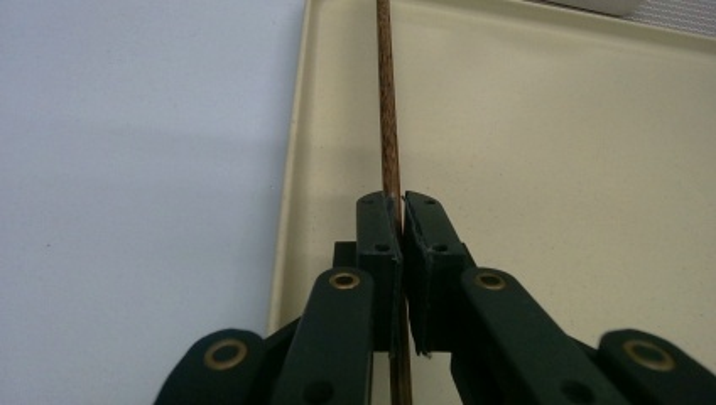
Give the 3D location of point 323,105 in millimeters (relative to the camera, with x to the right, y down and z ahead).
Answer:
(-16, -44, 165)

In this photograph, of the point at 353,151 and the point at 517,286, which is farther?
the point at 353,151

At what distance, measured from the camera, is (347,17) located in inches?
8.24

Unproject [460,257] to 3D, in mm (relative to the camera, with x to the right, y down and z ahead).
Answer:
(21, 11, 76)

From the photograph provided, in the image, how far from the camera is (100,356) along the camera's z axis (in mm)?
96

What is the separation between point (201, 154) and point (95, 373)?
3.06 inches

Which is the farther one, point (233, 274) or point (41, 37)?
point (41, 37)

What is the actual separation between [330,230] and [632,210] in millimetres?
139

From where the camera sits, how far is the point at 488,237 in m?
0.142

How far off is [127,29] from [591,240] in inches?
9.02

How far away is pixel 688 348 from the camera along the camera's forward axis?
13.2cm

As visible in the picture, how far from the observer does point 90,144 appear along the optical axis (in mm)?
132

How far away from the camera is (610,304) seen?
135 mm

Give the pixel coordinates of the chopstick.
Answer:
(385, 110)

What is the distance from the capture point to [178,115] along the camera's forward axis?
148mm

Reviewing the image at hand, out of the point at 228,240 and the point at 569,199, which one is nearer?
the point at 228,240

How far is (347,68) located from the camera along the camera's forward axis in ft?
0.601

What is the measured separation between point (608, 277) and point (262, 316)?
131 mm
